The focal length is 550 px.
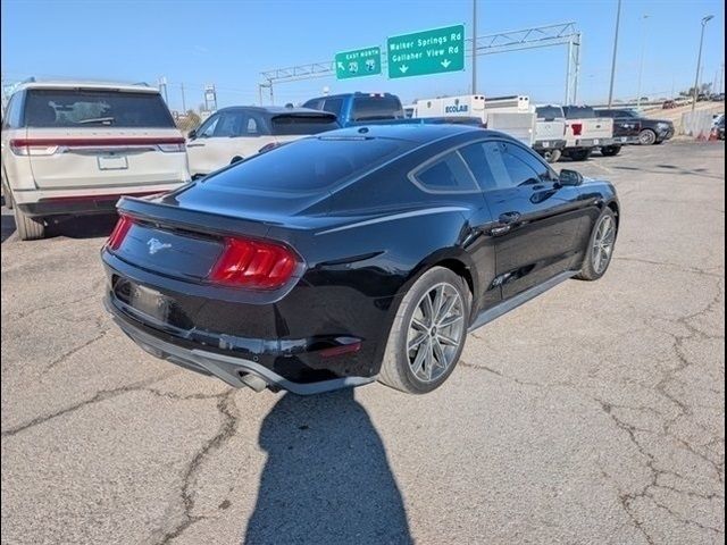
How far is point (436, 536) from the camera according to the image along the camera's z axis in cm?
217

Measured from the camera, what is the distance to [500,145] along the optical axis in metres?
4.12

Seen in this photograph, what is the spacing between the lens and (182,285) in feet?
8.65

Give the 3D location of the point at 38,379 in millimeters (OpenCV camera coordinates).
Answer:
(-1983, 654, 3352)

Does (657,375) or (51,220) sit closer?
(657,375)

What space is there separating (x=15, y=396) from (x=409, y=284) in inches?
92.4

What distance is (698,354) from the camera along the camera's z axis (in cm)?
379

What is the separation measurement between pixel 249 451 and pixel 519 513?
128 centimetres

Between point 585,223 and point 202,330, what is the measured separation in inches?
142

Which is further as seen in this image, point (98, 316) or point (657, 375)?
point (98, 316)

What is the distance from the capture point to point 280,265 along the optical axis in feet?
8.21

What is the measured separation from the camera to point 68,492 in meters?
2.37

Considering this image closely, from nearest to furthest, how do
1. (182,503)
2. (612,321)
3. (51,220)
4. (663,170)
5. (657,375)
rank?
1. (182,503)
2. (657,375)
3. (612,321)
4. (51,220)
5. (663,170)

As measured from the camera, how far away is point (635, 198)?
10.4m

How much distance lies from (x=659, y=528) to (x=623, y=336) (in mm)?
2080

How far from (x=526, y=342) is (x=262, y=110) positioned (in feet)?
22.1

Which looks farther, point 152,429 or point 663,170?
point 663,170

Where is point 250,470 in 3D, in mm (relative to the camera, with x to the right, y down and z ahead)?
(-524, 919, 2551)

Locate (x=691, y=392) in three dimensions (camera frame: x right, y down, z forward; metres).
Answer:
(1.96, 0.72, 3.28)

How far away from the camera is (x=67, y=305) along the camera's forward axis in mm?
4625

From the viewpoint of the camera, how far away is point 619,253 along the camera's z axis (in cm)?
648

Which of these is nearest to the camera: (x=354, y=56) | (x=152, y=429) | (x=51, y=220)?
(x=152, y=429)

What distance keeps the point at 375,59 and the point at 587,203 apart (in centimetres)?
2877
